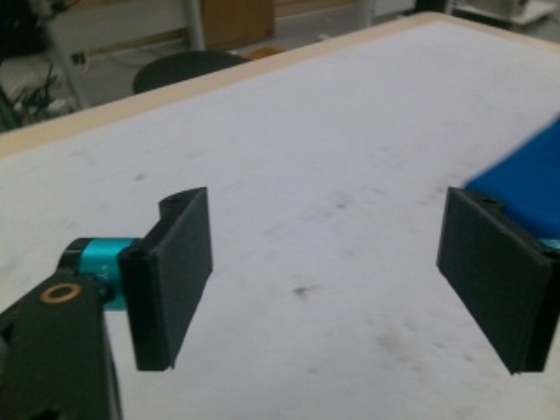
(1) Can you estimate how far the surface at (205, 258) is from the surface at (403, 28) in mm?
Solution: My estimate is 547 millimeters.
(2) What's the distance from my viewpoint to the surface at (18, 249) in mm?
Solution: It's 236 millimeters away.
(3) Determine whether the surface at (265, 44) or the surface at (403, 28) is closer to the camera.
Solution: The surface at (403, 28) sits closer.
(4) How long would a straight line from the surface at (18, 249) to the surface at (431, 195) be in mm?
Solution: My estimate is 272 millimeters.
(5) From where this photo was taken, how far away is the surface at (378, 18) in mm?
Solution: That's 2122 millimeters.
